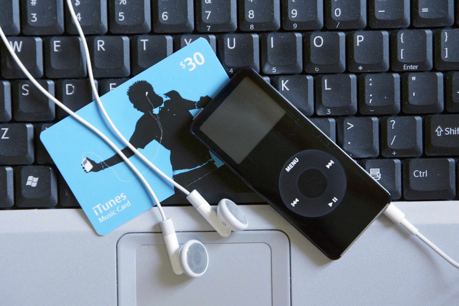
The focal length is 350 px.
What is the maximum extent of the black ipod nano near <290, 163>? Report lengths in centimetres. 9.0
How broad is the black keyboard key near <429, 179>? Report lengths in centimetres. 2.4
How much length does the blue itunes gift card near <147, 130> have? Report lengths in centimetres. 9.1
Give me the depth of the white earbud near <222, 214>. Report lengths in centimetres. 15.2
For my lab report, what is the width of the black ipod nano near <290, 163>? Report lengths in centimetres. 4.0
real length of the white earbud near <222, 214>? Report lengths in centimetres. 3.0
